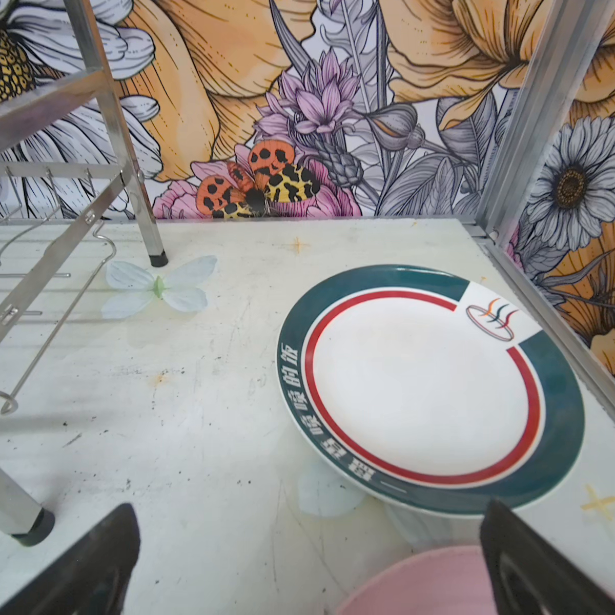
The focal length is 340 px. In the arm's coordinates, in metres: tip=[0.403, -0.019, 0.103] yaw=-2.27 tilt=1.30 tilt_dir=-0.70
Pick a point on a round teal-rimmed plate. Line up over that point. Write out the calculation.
Round teal-rimmed plate: at (427, 382)
Spot straight below the gripper: (308, 603)
Error right in the image ≈ 0.083 m
Error up in the image ≈ 0.118 m
Image right, in the arm's axes = (cos(yaw), sin(yaw)) = (cos(-2.27), sin(-2.27)) = (-0.644, -0.765)
Image up, in the arm's axes = (-sin(yaw), cos(yaw)) = (0.765, -0.644)
Move = error right * image right + error up * image up = 0.083 * (-0.644, -0.765) + 0.118 * (0.765, -0.644) = (0.037, -0.139) m
New position = tip + move = (0.403, -0.019) + (0.037, -0.139) = (0.440, -0.158) m
Length of the move = sqrt(0.037^2 + (-0.139)^2) = 0.144 m
Lined up before moving (within 0.02 m)? 0.144 >= 0.02, so no
